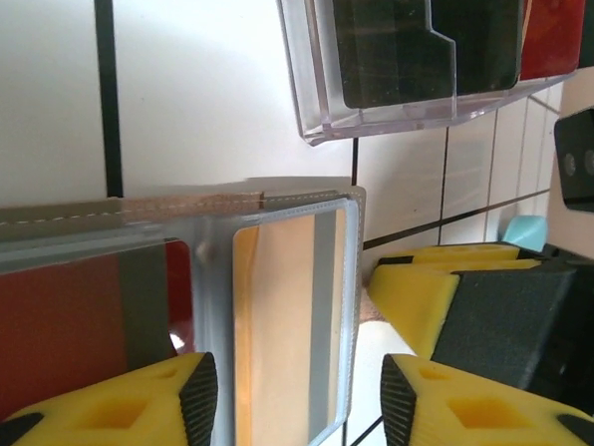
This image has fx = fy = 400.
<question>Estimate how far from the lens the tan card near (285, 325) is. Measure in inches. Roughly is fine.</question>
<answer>5 in.</answer>
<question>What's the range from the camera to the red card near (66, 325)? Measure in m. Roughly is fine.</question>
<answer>0.07 m.</answer>
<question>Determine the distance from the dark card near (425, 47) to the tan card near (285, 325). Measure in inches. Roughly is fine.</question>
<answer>4 in.</answer>
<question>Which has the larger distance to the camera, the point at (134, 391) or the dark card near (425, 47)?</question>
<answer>The dark card near (425, 47).</answer>
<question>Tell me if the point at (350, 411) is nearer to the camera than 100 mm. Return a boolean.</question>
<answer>False</answer>
